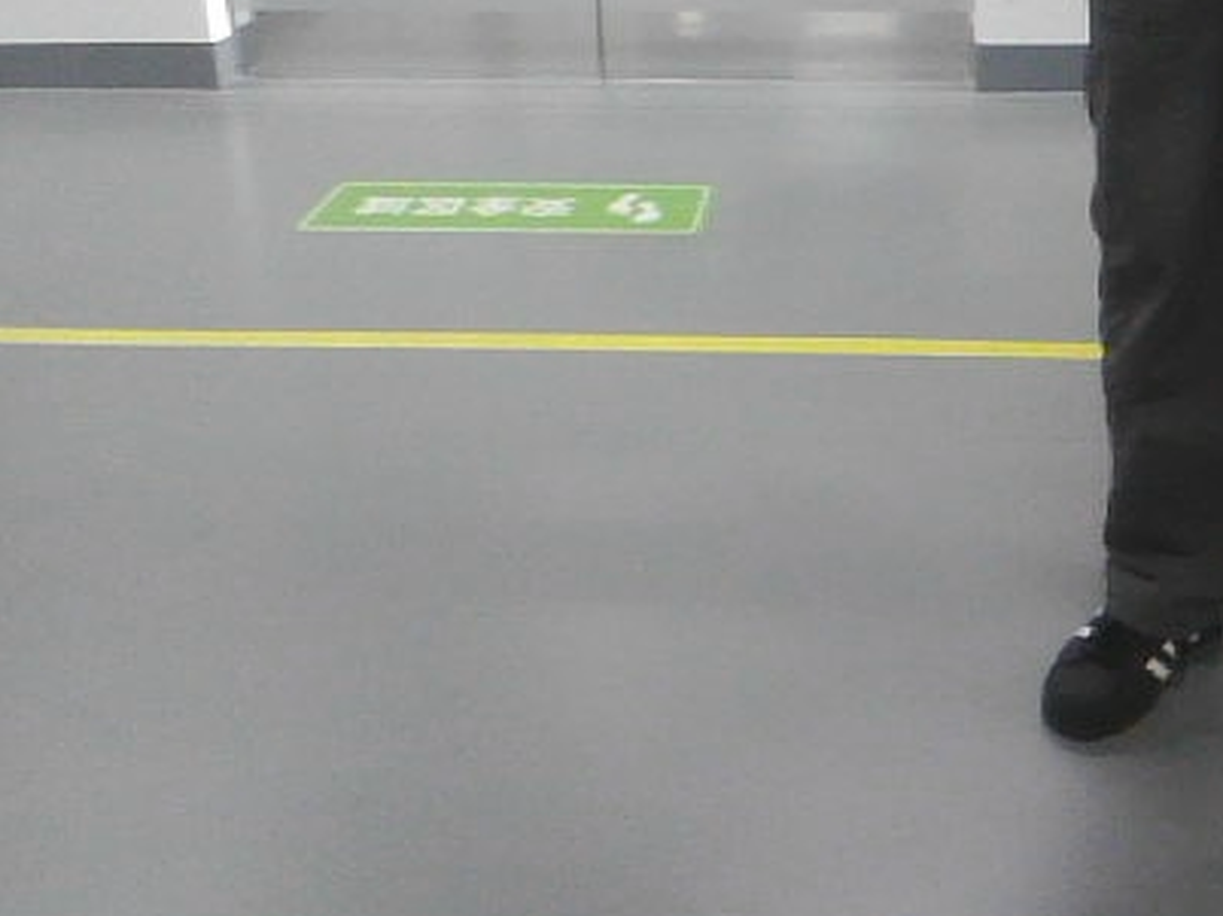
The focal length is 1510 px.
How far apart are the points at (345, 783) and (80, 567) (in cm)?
55.0
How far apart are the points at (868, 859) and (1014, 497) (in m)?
0.637
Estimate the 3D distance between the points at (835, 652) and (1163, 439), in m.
0.424
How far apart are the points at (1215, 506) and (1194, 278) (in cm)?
26.2
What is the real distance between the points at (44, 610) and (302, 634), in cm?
31.2
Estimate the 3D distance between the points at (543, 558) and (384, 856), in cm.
49.7
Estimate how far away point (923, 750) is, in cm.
145.4
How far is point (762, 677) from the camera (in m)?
1.558
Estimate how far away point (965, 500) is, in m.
1.876
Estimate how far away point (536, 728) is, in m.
1.498
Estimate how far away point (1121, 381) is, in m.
1.409
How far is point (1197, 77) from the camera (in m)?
1.238
